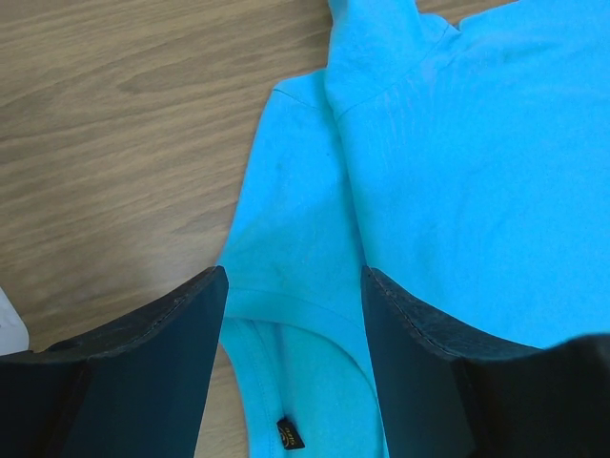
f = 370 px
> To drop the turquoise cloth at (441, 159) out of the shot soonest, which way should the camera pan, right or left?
left
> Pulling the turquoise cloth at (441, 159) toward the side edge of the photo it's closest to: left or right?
right
